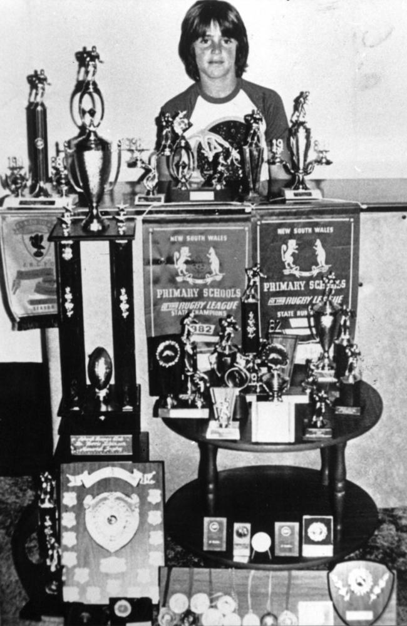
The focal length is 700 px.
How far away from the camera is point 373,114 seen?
3.46m

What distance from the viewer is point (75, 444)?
252 cm

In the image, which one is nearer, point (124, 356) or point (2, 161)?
point (124, 356)

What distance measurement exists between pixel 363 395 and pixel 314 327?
32cm

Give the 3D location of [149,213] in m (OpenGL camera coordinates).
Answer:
(-0.20, 0.38, -2.68)

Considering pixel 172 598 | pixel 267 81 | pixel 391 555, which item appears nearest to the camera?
pixel 172 598

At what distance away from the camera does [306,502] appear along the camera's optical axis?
9.16ft

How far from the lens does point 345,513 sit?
9.04ft

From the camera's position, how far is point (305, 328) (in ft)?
9.42

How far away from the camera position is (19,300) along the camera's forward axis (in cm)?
275

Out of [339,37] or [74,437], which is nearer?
[74,437]

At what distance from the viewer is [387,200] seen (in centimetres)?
283

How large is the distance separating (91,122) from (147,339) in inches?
34.1

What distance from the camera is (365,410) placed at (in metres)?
2.55

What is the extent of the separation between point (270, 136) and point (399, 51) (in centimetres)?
72

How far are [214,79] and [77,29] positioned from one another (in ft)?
2.28

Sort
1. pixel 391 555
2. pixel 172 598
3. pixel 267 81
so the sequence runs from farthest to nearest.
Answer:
pixel 267 81, pixel 391 555, pixel 172 598

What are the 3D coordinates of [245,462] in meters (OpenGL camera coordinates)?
(0.19, -0.67, -3.17)

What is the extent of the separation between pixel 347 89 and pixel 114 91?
1.14m

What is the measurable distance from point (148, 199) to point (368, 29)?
1.48 metres

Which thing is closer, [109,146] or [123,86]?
[109,146]

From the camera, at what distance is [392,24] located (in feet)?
10.9

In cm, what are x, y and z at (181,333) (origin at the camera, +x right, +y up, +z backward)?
(-8, -8, -266)
